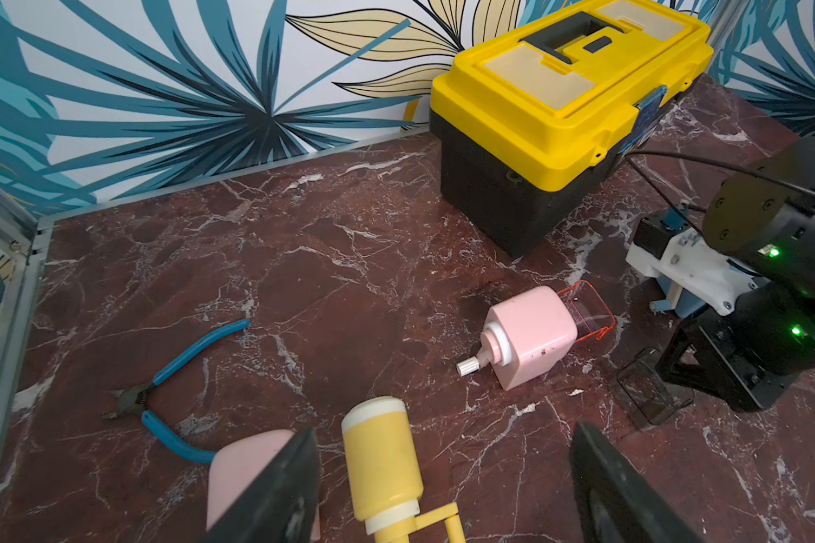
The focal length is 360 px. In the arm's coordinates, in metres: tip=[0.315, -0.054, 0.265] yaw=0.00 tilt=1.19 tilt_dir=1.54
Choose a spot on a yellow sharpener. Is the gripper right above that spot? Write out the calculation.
Yellow sharpener: at (386, 484)
Going straight down, the gripper lands at: (421, 519)
Gap right in the image ≈ -0.023 m
Gap up in the image ≈ 0.015 m
Image right, in the arm's axes = (cos(yaw), sin(yaw)) = (cos(0.00), sin(0.00)) = (1.000, 0.000)
Image up, in the arm's axes = (-sin(yaw), cos(yaw)) = (0.000, 1.000)
Move = gap right × image right + gap up × image up = -0.023 × (1.000, 0.000) + 0.015 × (0.000, 1.000) = (-0.023, 0.015) m
Goal = tip + move = (0.315, -0.054) + (-0.023, 0.015) = (0.292, -0.039) m
Distance to move = √((-0.023)² + 0.015²) = 0.027 m
Lined up (within 0.02 m)? 0.027 ≥ 0.02, so no
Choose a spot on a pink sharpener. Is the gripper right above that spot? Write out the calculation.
Pink sharpener: at (534, 326)
Going straight down, the gripper lands at: (421, 519)
Gap right in the image ≈ 0.090 m
Gap up in the image ≈ 0.122 m
Image right, in the arm's axes = (cos(yaw), sin(yaw)) = (cos(0.00), sin(0.00)) = (1.000, 0.000)
Image up, in the arm's axes = (-sin(yaw), cos(yaw)) = (0.000, 1.000)
Move = gap right × image right + gap up × image up = 0.090 × (1.000, 0.000) + 0.122 × (0.000, 1.000) = (0.090, 0.122) m
Goal = tip + move = (0.315, -0.054) + (0.090, 0.122) = (0.405, 0.068) m
Distance to move = √(0.090² + 0.122²) = 0.152 m
Lined up (within 0.02 m)? 0.152 ≥ 0.02, so no
